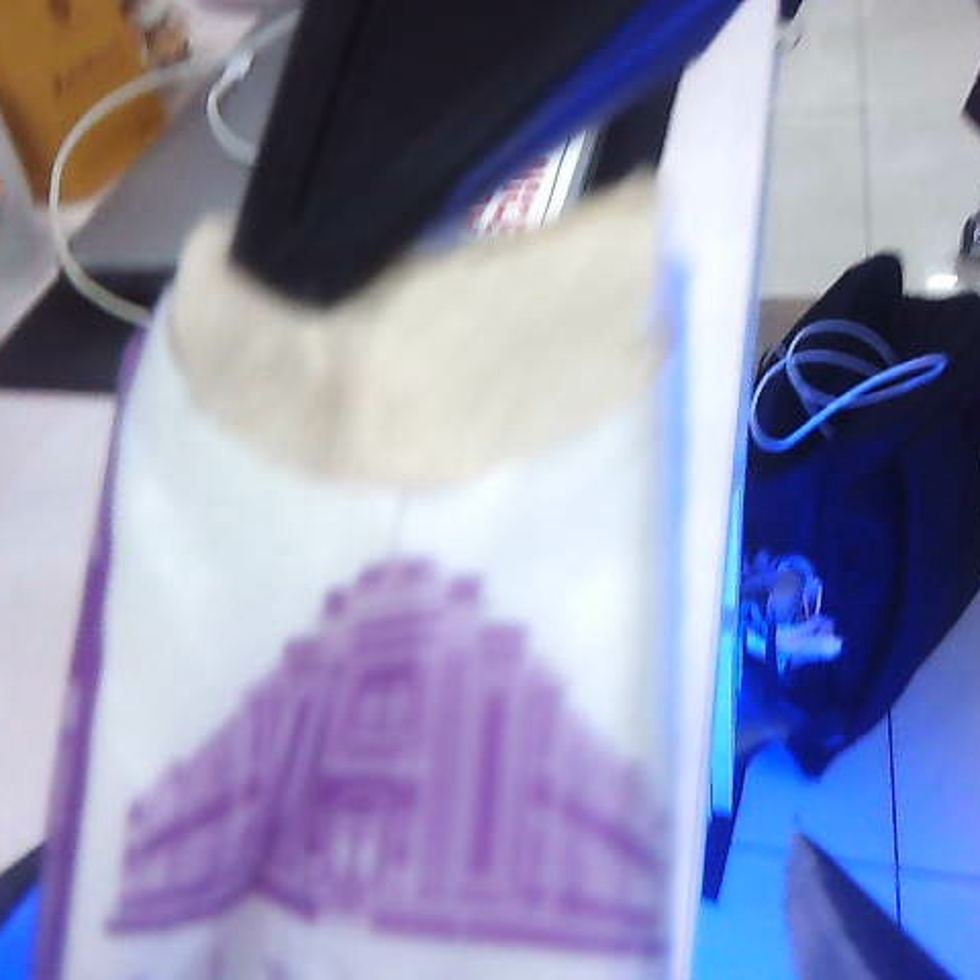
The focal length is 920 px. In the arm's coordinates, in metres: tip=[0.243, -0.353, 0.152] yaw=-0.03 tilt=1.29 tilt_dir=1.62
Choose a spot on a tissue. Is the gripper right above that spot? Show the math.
Tissue: at (421, 356)
Where the gripper would land: (426, 863)
Gap right in the image ≈ 0.012 m
Gap up in the image ≈ 0.020 m
Image right, in the arm's axes = (cos(yaw), sin(yaw)) = (cos(-0.03), sin(-0.03)) = (1.000, -0.030)
Image up, in the arm's axes = (-sin(yaw), cos(yaw)) = (0.030, 1.000)
Move = gap right · image right + gap up · image up = 0.012 · (1.000, -0.030) + 0.020 · (0.030, 1.000) = (0.013, 0.020) m
New position = tip + move = (0.243, -0.353) + (0.013, 0.020) = (0.256, -0.333) m
Distance to move = √(0.013² + 0.020²) = 0.024 m
Lined up (within 0.02 m)? 0.024 ≥ 0.02, so no
